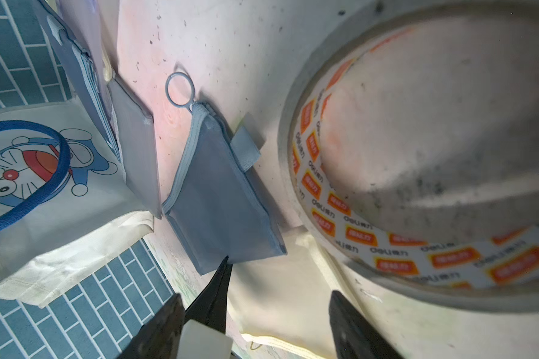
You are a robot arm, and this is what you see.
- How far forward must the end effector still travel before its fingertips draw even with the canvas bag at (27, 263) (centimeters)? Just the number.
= 15.7
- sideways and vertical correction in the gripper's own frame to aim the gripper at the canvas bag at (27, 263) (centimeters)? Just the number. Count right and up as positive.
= [-33.5, -14.8]
